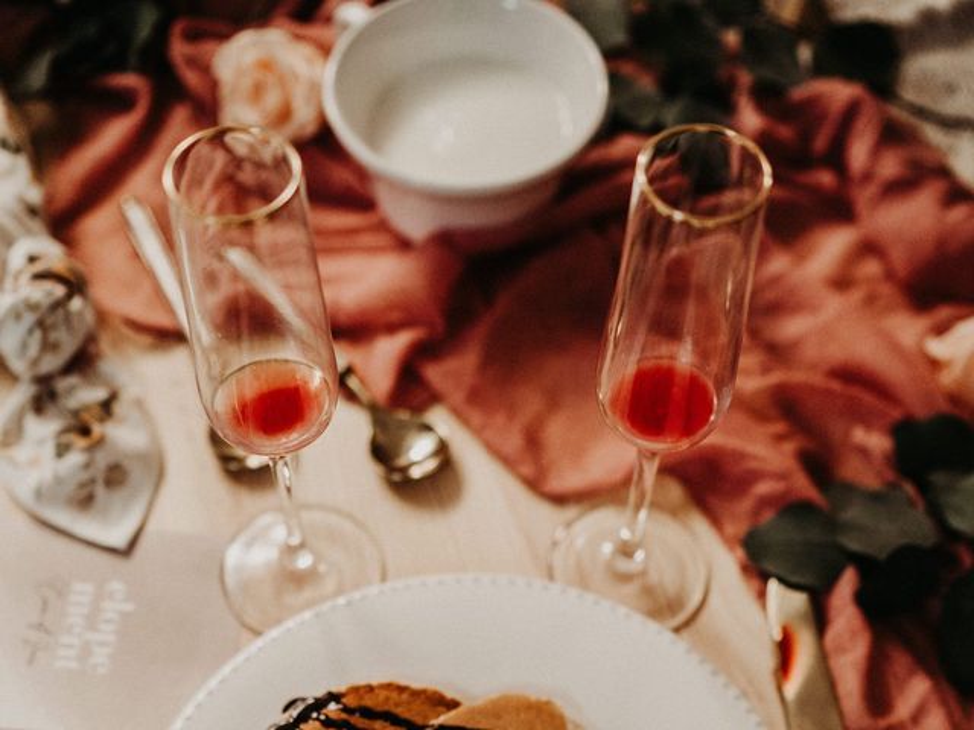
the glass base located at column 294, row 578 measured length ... 7 cm.
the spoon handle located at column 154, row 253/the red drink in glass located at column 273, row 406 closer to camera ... The red drink in glass.
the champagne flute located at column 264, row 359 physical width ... 6 cm.
